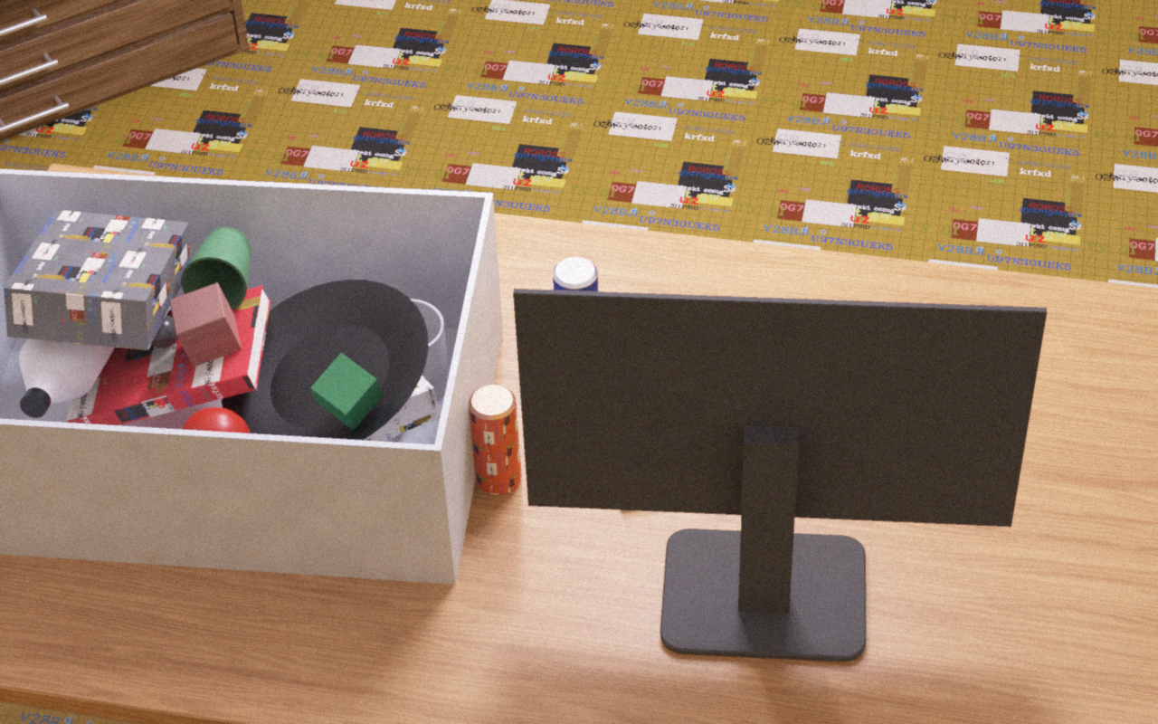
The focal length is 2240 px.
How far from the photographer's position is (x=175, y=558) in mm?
2488

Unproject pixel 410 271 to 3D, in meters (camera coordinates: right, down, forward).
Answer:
(-0.202, -0.109, 2.680)

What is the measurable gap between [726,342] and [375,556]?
1.693 ft

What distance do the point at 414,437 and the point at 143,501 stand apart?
13.63 inches

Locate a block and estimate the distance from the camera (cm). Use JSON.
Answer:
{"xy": [205, 325], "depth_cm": 247.9}

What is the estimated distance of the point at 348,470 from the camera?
7.700 feet

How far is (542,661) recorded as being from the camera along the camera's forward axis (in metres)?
2.390

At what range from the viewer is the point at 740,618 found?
240.9 cm

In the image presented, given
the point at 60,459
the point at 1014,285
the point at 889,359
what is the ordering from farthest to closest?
the point at 1014,285
the point at 60,459
the point at 889,359

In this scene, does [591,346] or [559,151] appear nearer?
[591,346]

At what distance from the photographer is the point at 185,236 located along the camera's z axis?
2.588 metres

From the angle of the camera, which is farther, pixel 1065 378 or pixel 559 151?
pixel 559 151

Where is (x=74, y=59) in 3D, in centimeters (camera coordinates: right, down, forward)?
(-88.9, -53.3, 395.1)

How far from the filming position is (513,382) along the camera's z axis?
267.9 cm

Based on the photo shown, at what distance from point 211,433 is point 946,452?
0.757 m

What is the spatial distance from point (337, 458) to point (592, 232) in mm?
646

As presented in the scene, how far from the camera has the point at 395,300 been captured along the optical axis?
8.369 ft

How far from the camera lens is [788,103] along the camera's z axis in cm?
399.7
